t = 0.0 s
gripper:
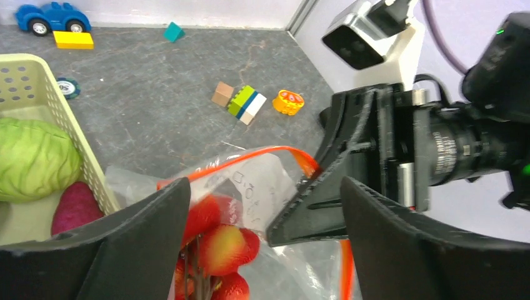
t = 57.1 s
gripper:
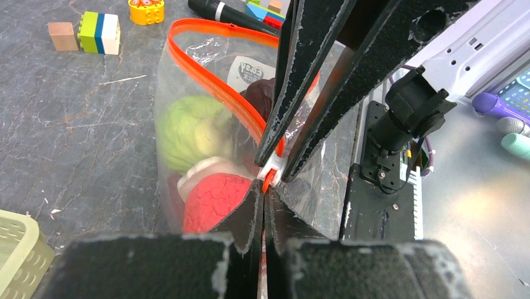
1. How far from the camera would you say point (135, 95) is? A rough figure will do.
422 millimetres
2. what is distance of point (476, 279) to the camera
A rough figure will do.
398 millimetres
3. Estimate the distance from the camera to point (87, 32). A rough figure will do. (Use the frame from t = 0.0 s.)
451 millimetres
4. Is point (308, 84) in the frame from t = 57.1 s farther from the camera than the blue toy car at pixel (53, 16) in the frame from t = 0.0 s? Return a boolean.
false
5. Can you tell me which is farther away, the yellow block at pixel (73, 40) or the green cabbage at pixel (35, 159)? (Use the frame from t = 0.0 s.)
the yellow block
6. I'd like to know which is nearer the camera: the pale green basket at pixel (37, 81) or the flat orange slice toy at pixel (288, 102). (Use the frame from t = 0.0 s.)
the pale green basket
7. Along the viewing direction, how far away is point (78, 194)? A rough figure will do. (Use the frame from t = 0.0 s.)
308 millimetres
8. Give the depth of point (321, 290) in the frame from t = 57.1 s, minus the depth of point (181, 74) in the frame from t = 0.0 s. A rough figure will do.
-492 millimetres
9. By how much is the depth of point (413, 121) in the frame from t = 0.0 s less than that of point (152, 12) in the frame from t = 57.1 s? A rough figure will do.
342 millimetres
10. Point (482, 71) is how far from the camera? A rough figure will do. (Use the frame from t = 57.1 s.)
347 millimetres
